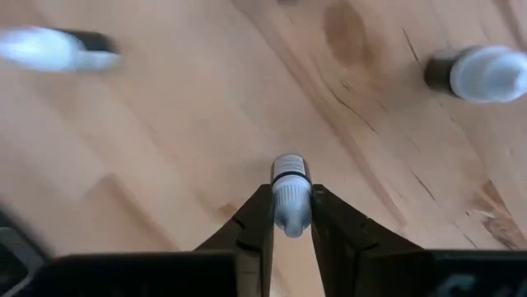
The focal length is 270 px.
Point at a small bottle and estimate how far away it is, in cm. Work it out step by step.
Pixel: (480, 73)
Endpoints: (475, 47), (475, 101)
Size in the image = 101 - 47 = 54 px
Real size ~ 1.8 cm
Distance from the camera = focal length * real size / size in the image = 270 * 1.8 / 54 = 9.0 cm
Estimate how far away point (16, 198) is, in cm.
18.4
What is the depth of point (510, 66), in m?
0.076
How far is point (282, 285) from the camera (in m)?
0.170
